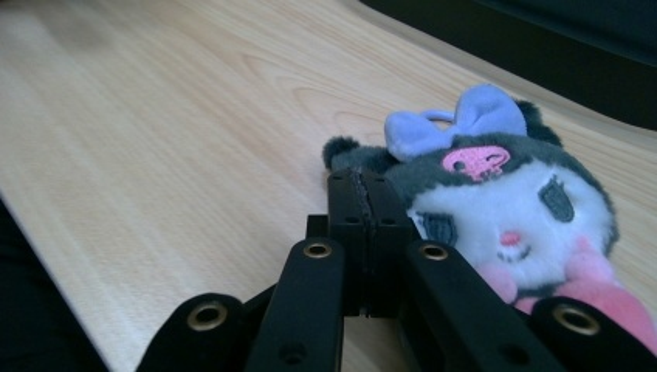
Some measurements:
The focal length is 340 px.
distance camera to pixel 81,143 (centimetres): 16.7
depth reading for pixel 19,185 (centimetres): 15.3
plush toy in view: Y
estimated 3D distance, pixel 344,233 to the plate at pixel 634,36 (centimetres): not in this picture
